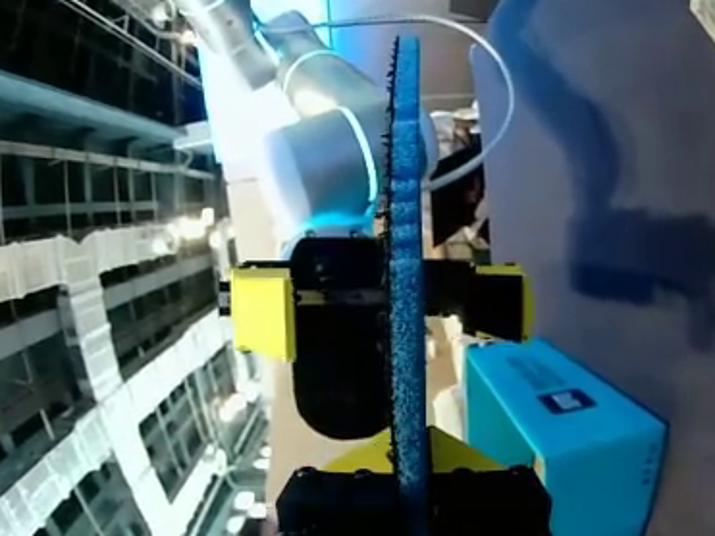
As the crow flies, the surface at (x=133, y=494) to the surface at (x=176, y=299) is 3.1 m.
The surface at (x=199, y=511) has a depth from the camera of 5.2 m.
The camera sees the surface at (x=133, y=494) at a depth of 4.0 m.
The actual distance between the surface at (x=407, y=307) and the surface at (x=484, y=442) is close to 0.7 m.
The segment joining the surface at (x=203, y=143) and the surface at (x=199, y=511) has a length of 5.7 m.
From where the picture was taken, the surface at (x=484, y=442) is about 0.7 m away.
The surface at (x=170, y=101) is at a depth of 5.7 m.
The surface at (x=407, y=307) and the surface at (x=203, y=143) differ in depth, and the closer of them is the surface at (x=407, y=307).
